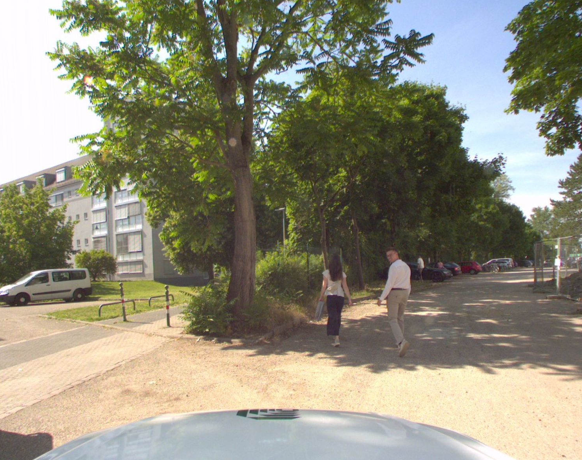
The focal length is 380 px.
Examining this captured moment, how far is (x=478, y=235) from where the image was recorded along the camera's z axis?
52.6 meters

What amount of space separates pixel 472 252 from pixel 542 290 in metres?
44.8

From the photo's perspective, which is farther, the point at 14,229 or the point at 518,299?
the point at 14,229

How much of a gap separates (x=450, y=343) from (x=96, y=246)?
44.6m

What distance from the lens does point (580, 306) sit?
11.0 m

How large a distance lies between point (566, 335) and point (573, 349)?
1.26 meters

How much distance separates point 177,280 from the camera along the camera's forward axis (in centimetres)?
3955

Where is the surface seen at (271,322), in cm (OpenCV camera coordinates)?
(-45, 197, 807)

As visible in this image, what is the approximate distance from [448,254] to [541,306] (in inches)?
1704

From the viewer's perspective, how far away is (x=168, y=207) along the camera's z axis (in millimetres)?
8634

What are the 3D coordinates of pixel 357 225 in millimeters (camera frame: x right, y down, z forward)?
(3213, -150, 19478)

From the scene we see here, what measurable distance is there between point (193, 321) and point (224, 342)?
1.33 metres

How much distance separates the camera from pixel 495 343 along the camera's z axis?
269 inches

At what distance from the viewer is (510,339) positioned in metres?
7.13

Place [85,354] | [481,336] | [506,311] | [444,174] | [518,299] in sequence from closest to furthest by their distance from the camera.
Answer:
[85,354], [481,336], [506,311], [518,299], [444,174]

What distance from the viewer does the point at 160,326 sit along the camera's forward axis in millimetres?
9133

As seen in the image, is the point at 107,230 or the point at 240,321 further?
the point at 107,230

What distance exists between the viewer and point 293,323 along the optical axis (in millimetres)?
8970

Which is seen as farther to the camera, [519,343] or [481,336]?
[481,336]

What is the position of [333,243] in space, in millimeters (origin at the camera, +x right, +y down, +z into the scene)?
(3102, 1096, 29561)

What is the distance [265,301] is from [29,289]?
17.1 m

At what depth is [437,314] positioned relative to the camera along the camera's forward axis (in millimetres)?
10364

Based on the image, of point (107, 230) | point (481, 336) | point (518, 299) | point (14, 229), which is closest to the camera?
point (481, 336)
